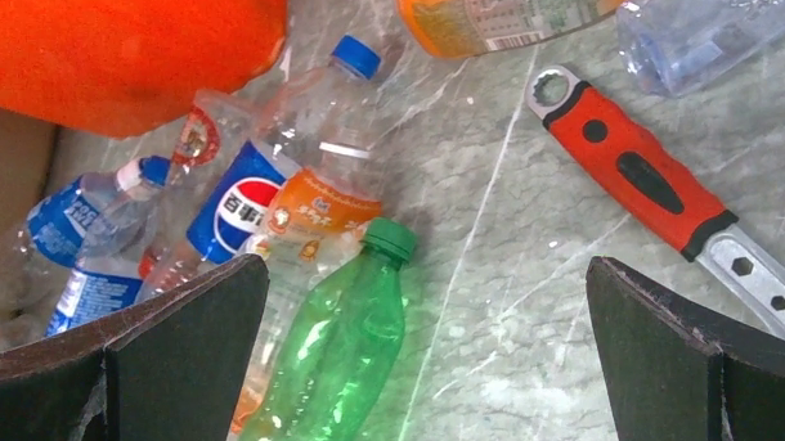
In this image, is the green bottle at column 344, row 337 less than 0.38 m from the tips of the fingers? Yes
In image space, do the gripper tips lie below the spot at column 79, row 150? Yes
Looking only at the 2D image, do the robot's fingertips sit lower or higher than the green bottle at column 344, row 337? Higher
